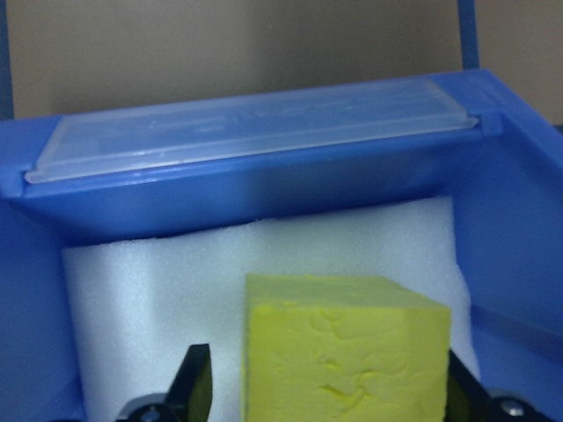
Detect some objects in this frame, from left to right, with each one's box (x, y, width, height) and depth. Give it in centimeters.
blue plastic bin: [0, 70, 563, 351]; 14.0 cm
white foam sheet: [63, 198, 416, 224]; 16.9 cm

